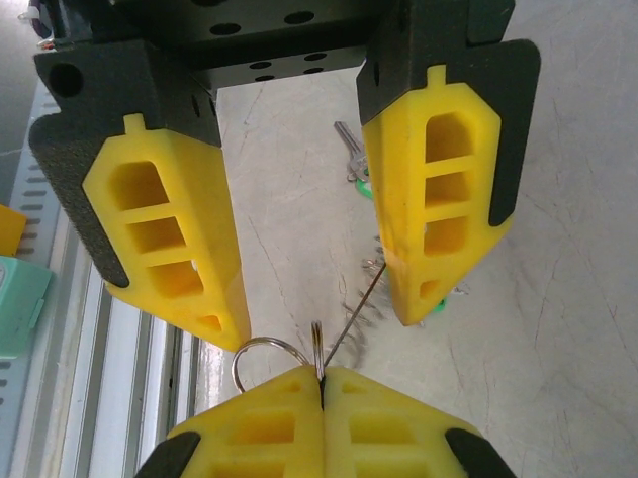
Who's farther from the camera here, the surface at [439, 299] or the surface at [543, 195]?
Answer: surface at [543, 195]
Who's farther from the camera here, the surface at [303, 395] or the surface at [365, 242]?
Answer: surface at [365, 242]
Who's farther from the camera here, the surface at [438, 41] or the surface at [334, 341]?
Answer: surface at [334, 341]
